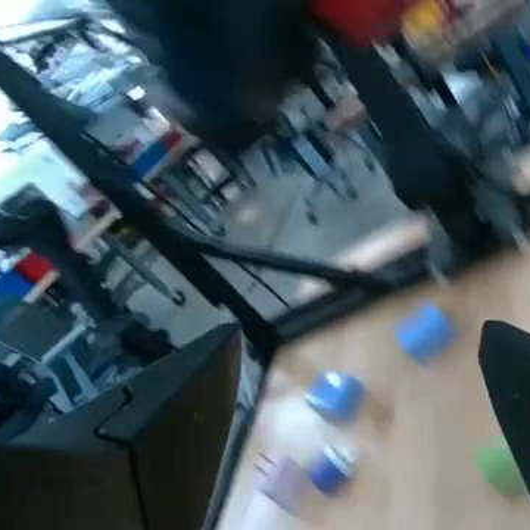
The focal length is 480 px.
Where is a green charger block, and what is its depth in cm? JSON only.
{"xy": [495, 463], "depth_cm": 35.3}
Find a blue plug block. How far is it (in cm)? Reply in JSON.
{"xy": [427, 330], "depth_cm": 51.8}
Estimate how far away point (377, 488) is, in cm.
43.9
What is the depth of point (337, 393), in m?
0.535
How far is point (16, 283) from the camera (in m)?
3.477
